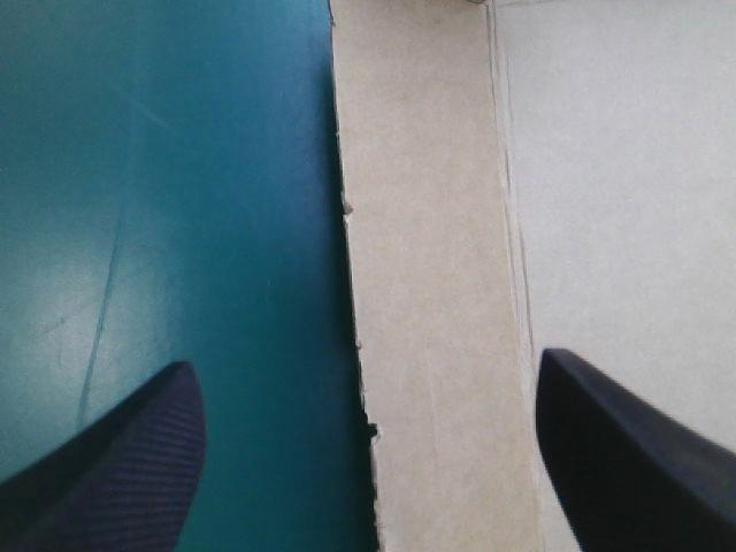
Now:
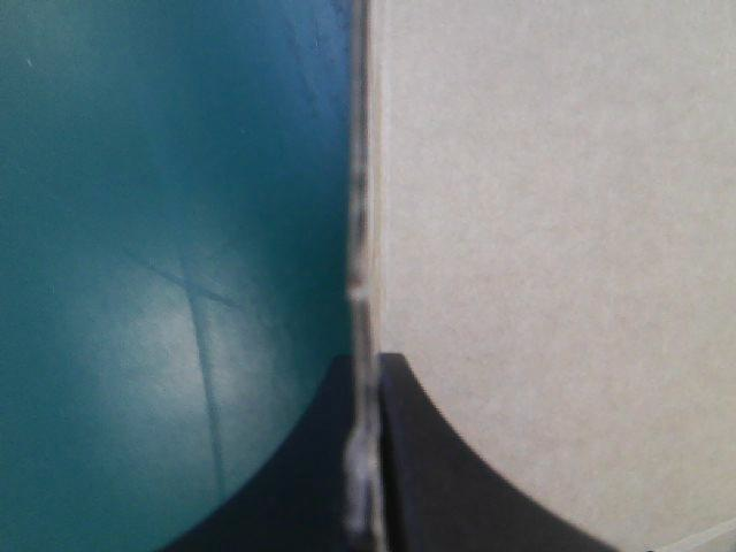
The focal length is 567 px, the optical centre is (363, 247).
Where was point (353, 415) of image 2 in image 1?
on the gripper
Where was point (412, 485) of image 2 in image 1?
on the gripper
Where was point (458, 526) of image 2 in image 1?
on the gripper
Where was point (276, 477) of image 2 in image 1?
on the gripper
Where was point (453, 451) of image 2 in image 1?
on the gripper
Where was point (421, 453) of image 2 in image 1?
on the gripper
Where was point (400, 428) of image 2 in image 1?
on the gripper
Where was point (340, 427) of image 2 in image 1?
on the gripper
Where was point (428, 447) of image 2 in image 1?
on the gripper
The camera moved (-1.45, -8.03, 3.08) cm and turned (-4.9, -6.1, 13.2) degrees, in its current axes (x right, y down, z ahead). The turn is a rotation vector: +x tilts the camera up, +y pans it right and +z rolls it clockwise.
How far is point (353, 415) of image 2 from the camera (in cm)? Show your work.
In image 1: it moves with the camera, so can't triangulate
Depth ≈ 9.1 cm
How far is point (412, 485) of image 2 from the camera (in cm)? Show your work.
In image 1: it moves with the camera, so can't triangulate
Depth ≈ 7.1 cm
